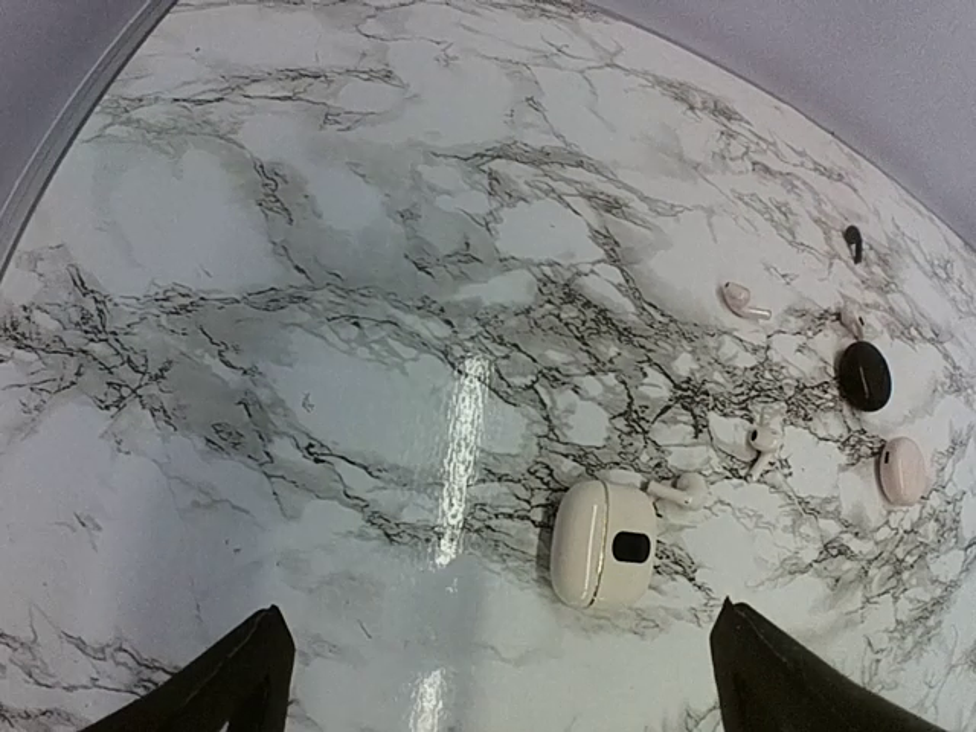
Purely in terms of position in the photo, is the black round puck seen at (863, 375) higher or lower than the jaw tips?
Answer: higher
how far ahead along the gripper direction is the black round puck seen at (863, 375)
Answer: ~19.4 cm
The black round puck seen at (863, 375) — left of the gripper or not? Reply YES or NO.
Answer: NO
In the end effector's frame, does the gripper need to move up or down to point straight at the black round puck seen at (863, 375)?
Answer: down
